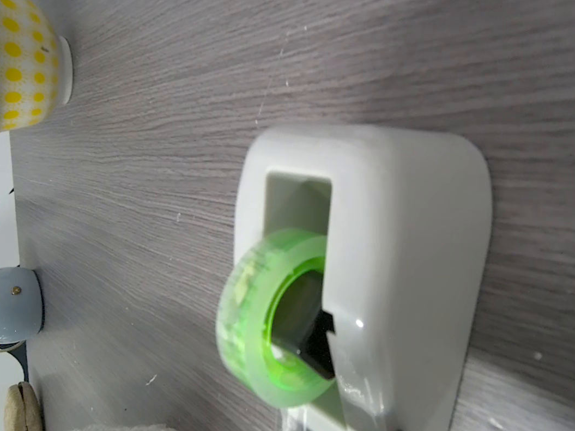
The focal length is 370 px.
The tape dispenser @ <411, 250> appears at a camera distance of 77 millimetres.
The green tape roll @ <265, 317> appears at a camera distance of 90 millimetres.
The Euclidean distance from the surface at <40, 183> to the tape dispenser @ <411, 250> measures 540 millimetres.
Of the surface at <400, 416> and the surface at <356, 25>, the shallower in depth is the surface at <400, 416>.
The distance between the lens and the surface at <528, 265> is 89 millimetres.
